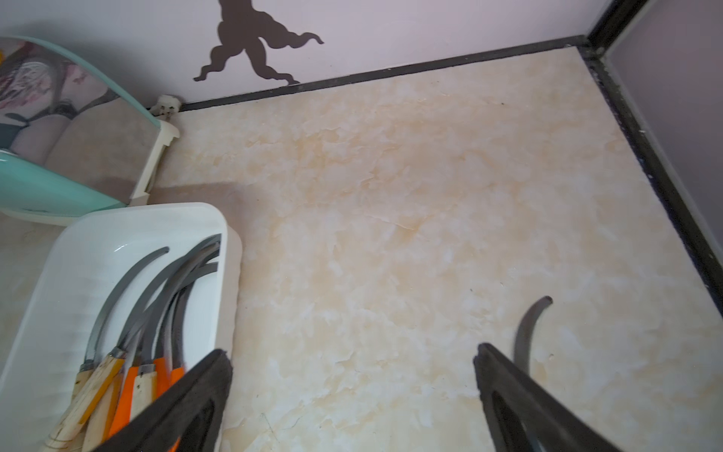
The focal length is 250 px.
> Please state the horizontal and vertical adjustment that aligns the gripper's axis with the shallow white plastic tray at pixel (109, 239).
14.0 inches left, then 4.0 inches down
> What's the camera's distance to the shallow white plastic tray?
~14.5 inches
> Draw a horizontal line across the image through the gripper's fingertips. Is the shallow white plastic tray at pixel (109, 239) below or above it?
above
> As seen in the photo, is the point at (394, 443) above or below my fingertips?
below
